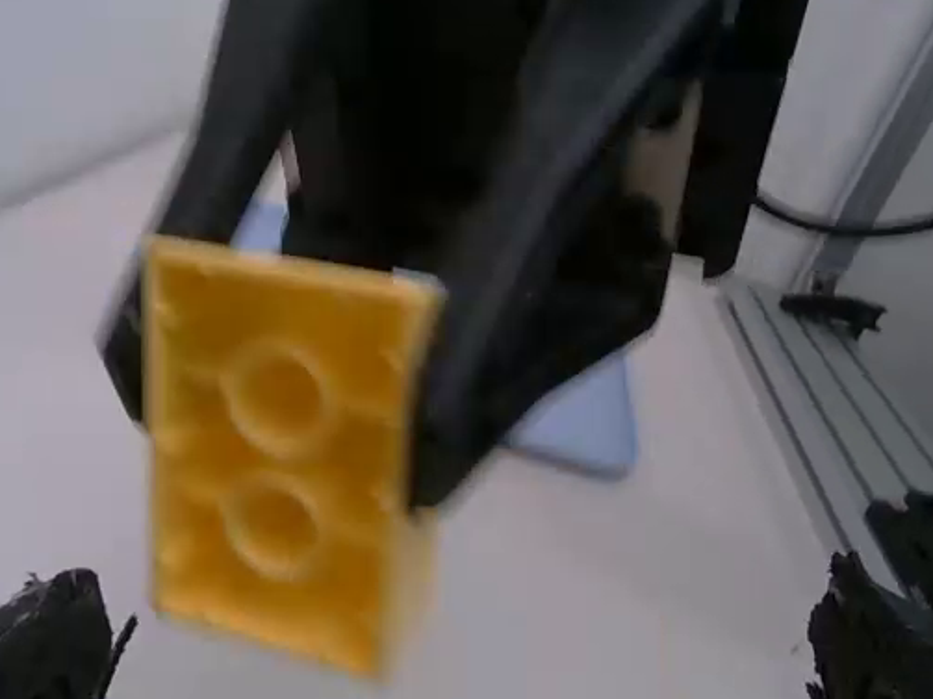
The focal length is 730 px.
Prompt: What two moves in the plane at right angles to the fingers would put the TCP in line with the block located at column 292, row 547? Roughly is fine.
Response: To face the block head-on, the hand should translate 18mm left and 20mm up.

